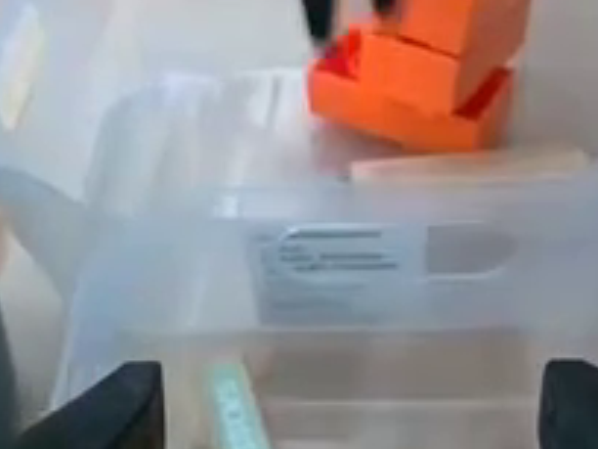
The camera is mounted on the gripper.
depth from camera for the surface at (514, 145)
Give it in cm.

From the viewpoint of this photo, the surface at (514, 145) is 33.8 cm away.

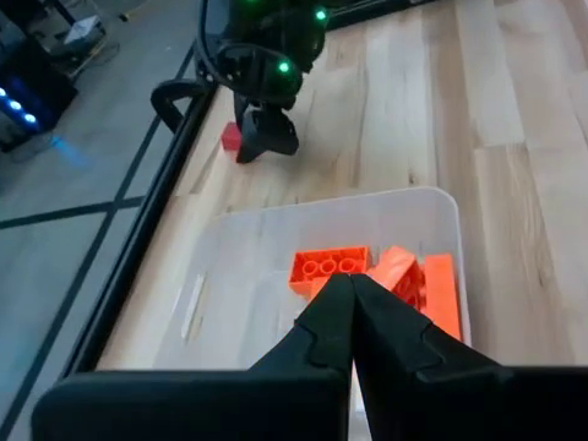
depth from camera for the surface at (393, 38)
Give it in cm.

From the viewpoint of this photo, the surface at (393, 38) is 52.6 cm away.

